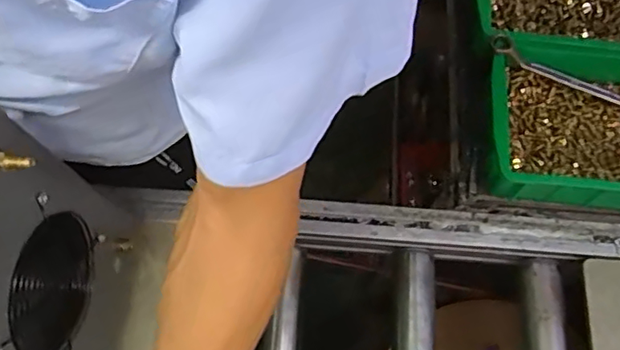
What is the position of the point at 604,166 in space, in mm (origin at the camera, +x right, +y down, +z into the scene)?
(343, -11, 648)

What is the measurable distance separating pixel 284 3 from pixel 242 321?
0.23 m

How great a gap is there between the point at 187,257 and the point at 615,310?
0.50 meters

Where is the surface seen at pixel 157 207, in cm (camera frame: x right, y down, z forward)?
(-17.8, 3.7, 65.3)

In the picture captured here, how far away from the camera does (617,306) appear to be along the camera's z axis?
2.049 feet

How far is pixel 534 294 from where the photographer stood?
2.124ft

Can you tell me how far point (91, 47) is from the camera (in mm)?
266

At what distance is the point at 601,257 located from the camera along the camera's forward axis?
2.081ft

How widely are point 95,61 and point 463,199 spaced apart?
0.46 m

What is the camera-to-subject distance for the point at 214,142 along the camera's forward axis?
272 millimetres

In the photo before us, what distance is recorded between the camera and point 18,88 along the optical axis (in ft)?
1.16

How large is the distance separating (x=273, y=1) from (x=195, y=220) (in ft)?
0.61

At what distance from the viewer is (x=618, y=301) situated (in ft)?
2.05

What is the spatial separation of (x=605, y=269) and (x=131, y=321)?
52.6cm

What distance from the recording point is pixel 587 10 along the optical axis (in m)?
0.72

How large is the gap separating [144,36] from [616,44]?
0.62m

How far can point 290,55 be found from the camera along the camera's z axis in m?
0.23

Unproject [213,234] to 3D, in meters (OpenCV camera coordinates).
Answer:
(-0.061, 0.037, 0.350)
